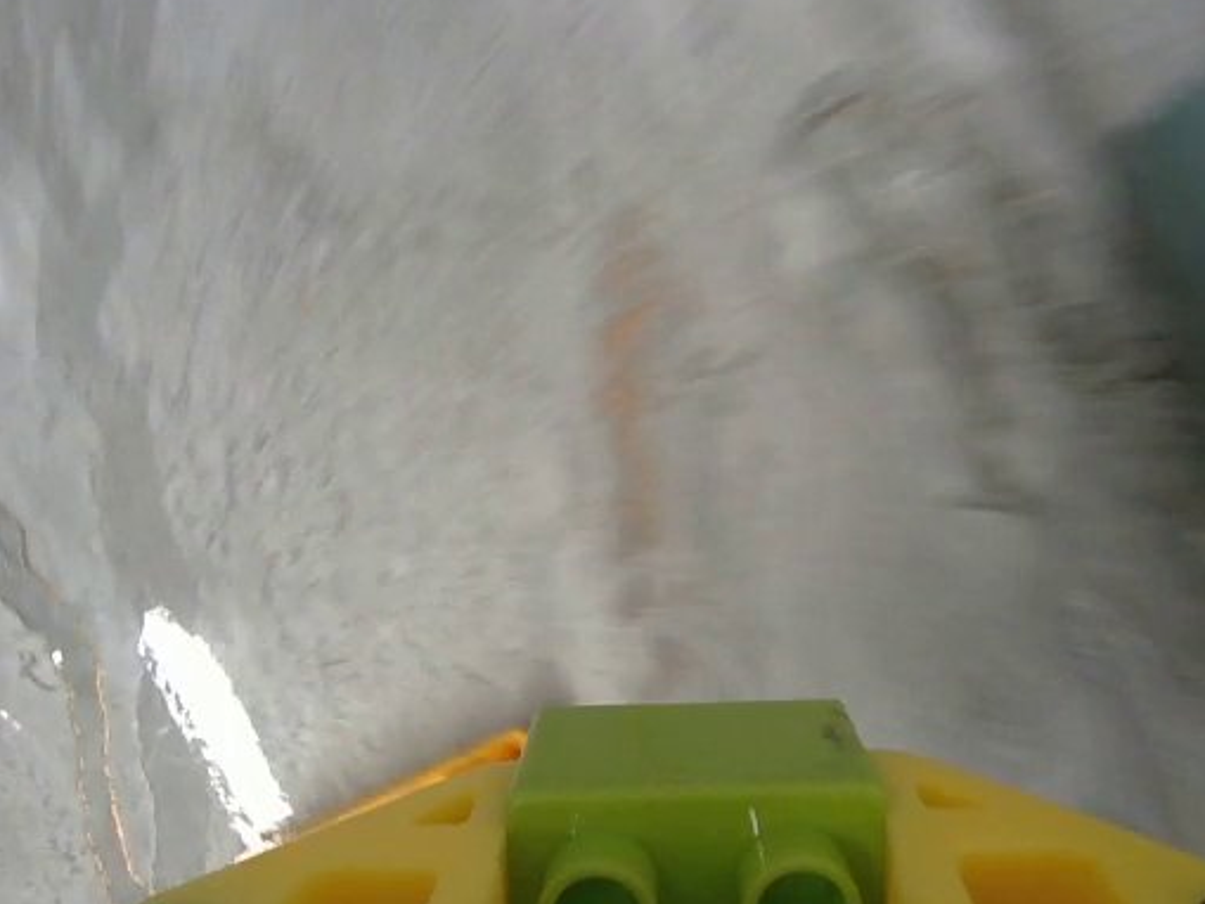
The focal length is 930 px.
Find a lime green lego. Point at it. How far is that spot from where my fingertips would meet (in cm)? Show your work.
Where the fingertips would meet: at (693, 805), depth ≈ 9.3 cm
Lime green lego: at (697, 846), depth ≈ 7.3 cm
Ahead = object depth - fingertip depth = 7.3 - 9.3 = -2.0 cm
Right of the fingertips ≈ 0.0 cm
Down from the fingertips ≈ -0.4 cm
Total distance = sqrt(ahead^2 + right^2 + down^2) = sqrt((-2.0)^2 + 0.0^2 + (-0.4)^2) = 2.0 cm
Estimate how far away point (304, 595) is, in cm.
18.3
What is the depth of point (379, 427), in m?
0.189
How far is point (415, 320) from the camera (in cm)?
19.2
